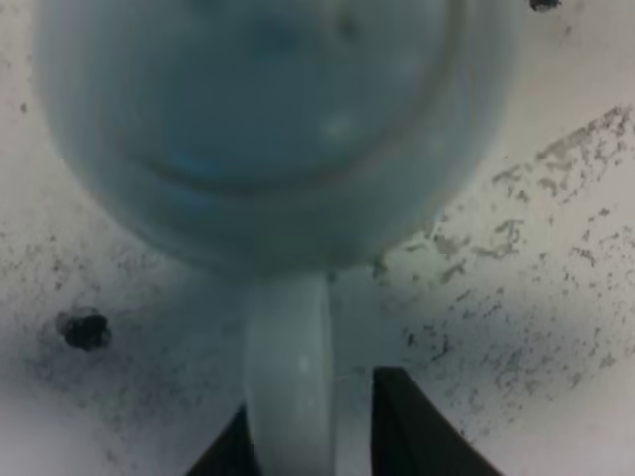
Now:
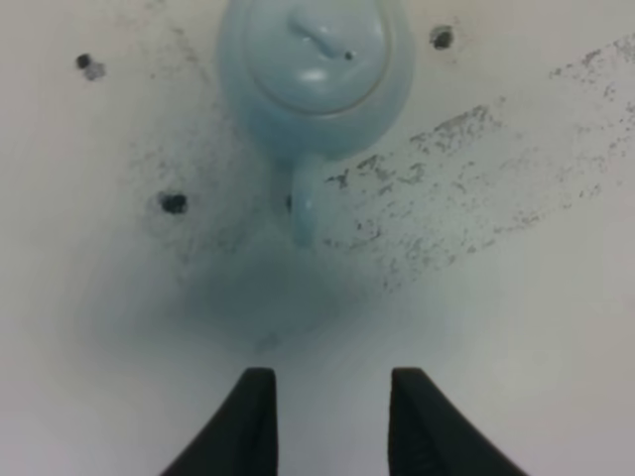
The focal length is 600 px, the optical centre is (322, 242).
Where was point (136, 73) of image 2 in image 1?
out of view
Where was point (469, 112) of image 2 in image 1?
[598, 121]
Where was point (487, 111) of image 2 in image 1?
[629, 116]
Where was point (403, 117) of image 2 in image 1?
[478, 141]
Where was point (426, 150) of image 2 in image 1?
[522, 195]
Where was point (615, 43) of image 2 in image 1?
out of view
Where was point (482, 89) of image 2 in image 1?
[620, 77]
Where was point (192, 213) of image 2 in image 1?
[119, 344]
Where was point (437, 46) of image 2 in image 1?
[536, 4]
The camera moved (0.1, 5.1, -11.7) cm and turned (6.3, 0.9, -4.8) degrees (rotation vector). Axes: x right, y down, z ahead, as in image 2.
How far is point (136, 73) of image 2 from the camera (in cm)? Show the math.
Same point in image 1: out of view, so can't triangulate
Depth ≈ 26.3 cm
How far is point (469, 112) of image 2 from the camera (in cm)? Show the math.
Same point in image 1: (598, 121)
Lens distortion: small
With the camera's turn undone = (598, 121) rotated by (-6.3, -0.9, 4.8) degrees = (589, 211)
Shift in x = 589 - 469 = 120 px
Pixels from centre = 589 - 322 = 267 px
Depth = (focal length × move right - pixels from centre × move ahead) / shift = (600 × 0.1 - 267 × (-11.7)) / 120 = (60 - (-3123.9)) / 120 = 3183.9 / 120 = 26.5 cm
